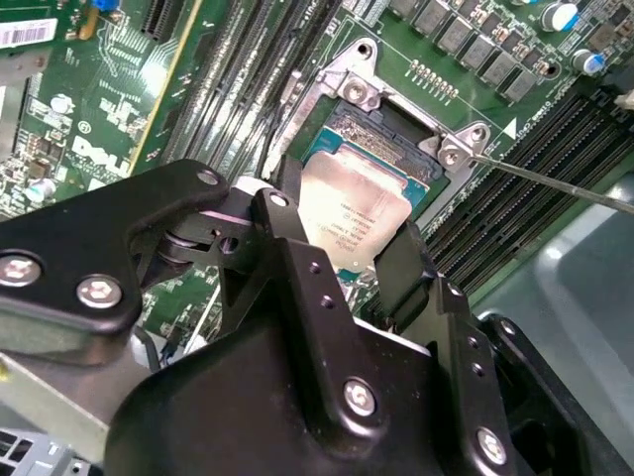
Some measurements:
Which object lies further away from the lens, the spot at column 189, row 371 or the spot at column 471, row 157? Answer in JSON. Answer: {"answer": "spot at column 471, row 157"}
Estimate how far the spot at column 189, row 371 lies from the spot at column 242, row 247 in the physical scene. (in m) Answer in JSON. Answer: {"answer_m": 0.050}
Is the spot at column 288, row 283 less than 0.13m from the camera? Answer in JSON. Answer: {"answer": true}
farther from camera: the spot at column 535, row 120 than the spot at column 242, row 247? Answer in JSON. Answer: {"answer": true}
quick q: the spot at column 203, row 99 under 0.06m from the cam? Answer in JSON. Answer: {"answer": false}
From this vantage point, how far off is the spot at column 291, row 126 in m? Answer in JSON. Answer: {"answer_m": 0.159}
What is the true 3D distance from the spot at column 291, row 126 to the spot at column 288, row 283 in m? Answer in JSON. Answer: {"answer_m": 0.096}
